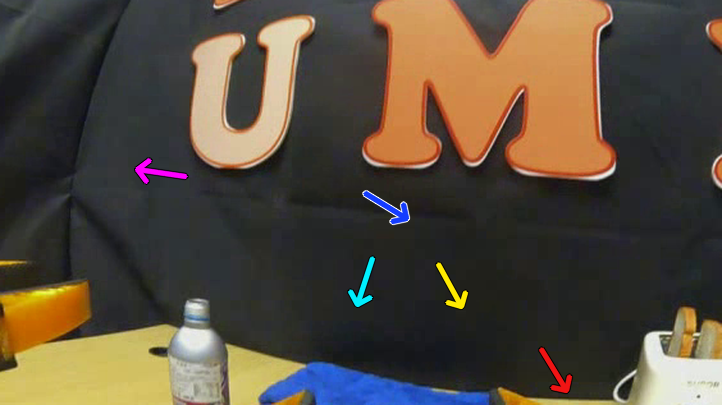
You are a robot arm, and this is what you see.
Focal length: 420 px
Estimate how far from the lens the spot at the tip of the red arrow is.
~50.5 centimetres.
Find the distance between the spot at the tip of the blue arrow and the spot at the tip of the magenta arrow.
~71.1 centimetres.
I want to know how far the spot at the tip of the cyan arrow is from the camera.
~64.6 centimetres.
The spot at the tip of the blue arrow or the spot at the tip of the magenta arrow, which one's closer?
The spot at the tip of the blue arrow.
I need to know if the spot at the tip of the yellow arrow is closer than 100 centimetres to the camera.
Yes.
